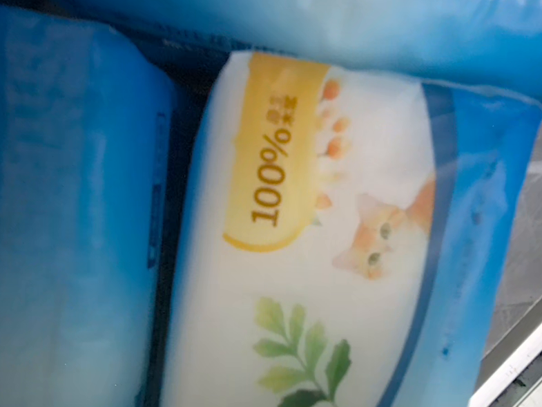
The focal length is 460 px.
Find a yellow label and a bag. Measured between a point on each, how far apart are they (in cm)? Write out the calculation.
Yellow label: pixel (273, 184), depth ≈ 8.6 cm
Bag: pixel (356, 179), depth ≈ 8.6 cm
Difference across the image ≈ 1.5 cm
Depth difference = 8.6 - 8.6 = 0.0 cm
Distance = √(difference across the image² + depth difference²) = √(1.5² + 0.0²) = 1.5 cm
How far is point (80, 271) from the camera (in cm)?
9.0
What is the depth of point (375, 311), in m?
0.090
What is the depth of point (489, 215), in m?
0.088
